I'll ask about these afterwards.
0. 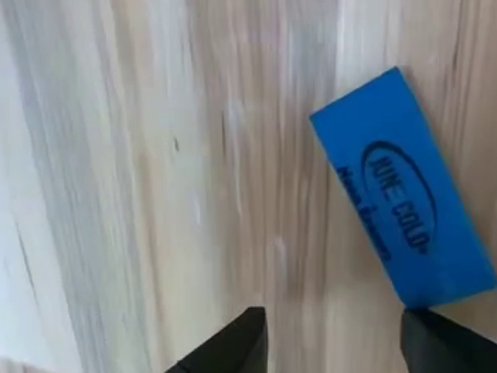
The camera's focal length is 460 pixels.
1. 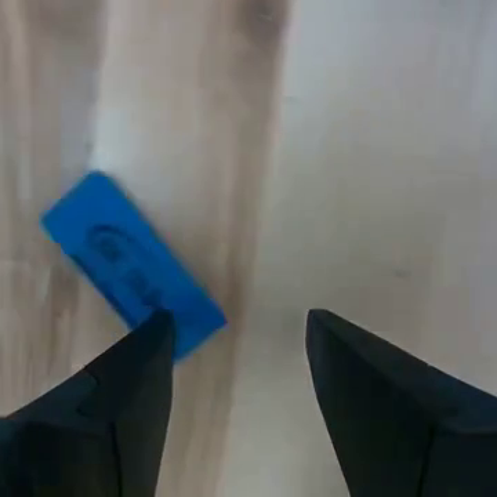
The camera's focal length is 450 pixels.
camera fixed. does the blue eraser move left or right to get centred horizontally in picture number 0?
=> left
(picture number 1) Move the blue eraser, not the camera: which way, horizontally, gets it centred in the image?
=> right
